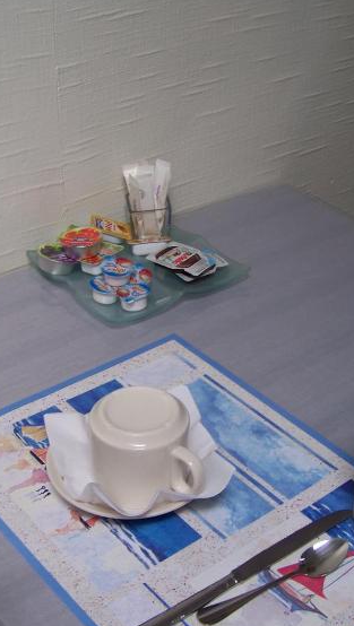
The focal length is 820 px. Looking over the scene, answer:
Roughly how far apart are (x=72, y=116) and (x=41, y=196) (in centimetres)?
12

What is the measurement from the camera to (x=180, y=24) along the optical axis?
3.92 feet

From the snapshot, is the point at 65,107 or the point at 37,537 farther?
the point at 65,107

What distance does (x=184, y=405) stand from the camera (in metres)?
0.85

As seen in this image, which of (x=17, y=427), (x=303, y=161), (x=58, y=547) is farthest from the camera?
(x=303, y=161)

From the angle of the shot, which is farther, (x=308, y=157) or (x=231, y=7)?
(x=308, y=157)

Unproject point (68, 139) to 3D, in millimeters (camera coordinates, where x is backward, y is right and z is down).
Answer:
(-1150, -151, -241)

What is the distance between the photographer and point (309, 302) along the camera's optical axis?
3.63 feet

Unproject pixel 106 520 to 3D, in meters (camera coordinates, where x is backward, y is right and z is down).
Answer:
(-0.77, -0.07, 0.19)

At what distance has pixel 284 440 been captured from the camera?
0.87 meters

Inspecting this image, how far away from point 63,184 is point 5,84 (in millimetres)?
179

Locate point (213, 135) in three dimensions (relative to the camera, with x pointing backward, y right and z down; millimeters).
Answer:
(-1334, 58, -287)

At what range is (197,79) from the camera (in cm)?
126

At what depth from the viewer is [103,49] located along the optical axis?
1126 millimetres

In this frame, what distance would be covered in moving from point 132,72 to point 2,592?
753 mm

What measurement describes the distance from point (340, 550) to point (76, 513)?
25cm

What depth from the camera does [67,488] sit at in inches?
30.7

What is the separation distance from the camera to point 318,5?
138 centimetres

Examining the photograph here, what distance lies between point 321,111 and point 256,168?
0.63 feet

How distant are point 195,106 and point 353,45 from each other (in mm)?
390

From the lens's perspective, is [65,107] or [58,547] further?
[65,107]

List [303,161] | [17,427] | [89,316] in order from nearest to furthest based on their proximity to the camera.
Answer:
1. [17,427]
2. [89,316]
3. [303,161]

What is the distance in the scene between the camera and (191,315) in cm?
107
